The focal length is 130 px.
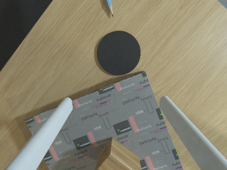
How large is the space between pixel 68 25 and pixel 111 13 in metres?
0.088

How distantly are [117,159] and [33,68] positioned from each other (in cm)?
24.2

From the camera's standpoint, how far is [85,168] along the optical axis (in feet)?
0.828

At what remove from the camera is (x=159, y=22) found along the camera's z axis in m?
0.253

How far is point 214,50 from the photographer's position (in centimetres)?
25.3

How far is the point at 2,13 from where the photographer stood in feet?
1.836

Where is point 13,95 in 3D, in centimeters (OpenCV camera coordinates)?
(-21.8, 2.3, 28.6)

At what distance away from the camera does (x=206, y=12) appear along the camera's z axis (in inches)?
9.68

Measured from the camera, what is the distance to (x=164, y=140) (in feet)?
0.778

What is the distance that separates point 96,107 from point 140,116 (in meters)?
0.080

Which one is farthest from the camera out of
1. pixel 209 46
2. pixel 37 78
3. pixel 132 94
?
pixel 37 78

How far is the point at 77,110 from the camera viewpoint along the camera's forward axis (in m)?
0.240

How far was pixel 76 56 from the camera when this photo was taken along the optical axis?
269 millimetres

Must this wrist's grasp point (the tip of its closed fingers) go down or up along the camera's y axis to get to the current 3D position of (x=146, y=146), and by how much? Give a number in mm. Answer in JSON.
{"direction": "down", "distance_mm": 96}

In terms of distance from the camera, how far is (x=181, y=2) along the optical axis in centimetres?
24.7

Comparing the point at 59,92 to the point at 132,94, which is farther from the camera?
the point at 59,92

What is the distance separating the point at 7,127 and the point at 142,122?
0.299 metres

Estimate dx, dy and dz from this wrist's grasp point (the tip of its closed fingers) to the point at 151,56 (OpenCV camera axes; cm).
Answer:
(7.4, -7.4, 13.5)

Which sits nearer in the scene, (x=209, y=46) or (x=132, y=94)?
(x=132, y=94)

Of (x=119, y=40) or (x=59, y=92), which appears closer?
(x=119, y=40)

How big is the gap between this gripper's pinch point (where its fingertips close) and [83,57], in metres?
0.173

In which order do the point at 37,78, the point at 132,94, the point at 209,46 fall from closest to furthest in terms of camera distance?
1. the point at 132,94
2. the point at 209,46
3. the point at 37,78

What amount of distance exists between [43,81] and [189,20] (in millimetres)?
317

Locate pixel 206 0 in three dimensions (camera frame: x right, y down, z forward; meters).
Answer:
(0.174, -0.157, 0.244)

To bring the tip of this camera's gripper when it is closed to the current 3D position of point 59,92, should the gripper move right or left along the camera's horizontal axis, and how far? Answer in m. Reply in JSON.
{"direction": "left", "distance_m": 0.117}

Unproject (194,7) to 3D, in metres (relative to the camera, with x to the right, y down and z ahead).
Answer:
(0.152, -0.147, 0.246)

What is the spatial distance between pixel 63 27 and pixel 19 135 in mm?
257
